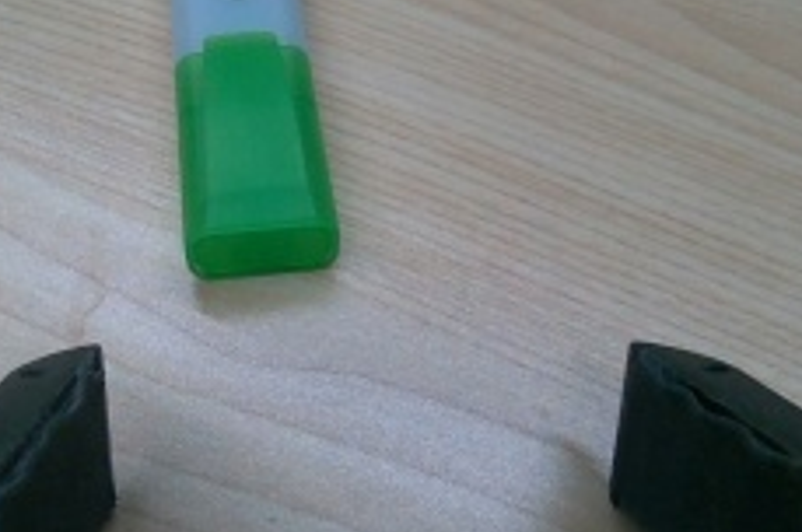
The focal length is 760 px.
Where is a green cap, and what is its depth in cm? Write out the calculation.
Pixel: (253, 145)
Endpoints: (181, 159), (321, 147)
Span in the image = √((321 − 181)² + (159 − 147)²) = 141 px
Physical span ≈ 2.3 cm
Distance from the camera = focal length × physical span ÷ span in the image = 760 × 2.3 ÷ 141 = 12.4 cm
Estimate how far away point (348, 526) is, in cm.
10.7
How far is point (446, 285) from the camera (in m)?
0.127
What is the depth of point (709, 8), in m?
0.161
